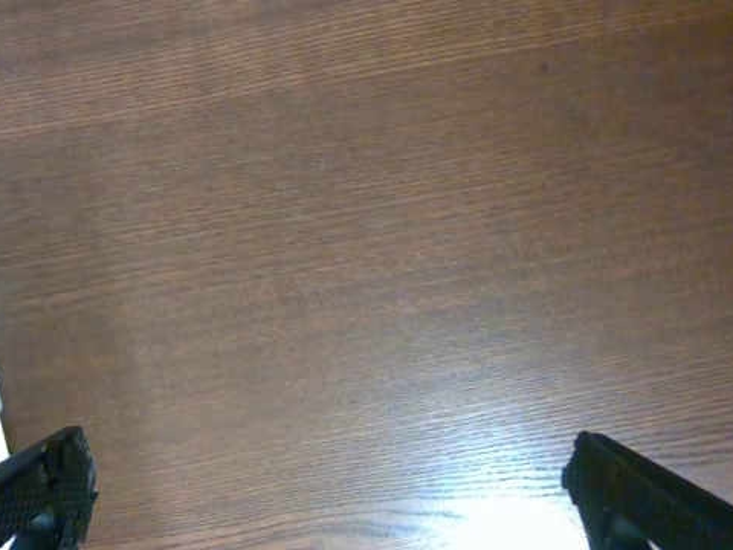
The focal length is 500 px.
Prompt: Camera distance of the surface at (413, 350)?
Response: around 30.0 centimeters

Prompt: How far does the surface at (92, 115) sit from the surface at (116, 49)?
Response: around 4.0 centimeters

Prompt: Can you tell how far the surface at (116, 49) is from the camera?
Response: around 27.2 centimeters

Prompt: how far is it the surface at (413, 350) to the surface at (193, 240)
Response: around 14.5 centimeters

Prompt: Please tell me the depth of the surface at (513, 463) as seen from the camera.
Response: around 31.0 centimeters

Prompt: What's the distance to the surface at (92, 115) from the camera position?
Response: around 27.2 centimeters

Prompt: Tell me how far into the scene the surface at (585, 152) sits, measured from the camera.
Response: around 30.7 centimeters

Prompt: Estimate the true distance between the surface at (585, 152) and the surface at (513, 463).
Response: around 19.4 centimeters

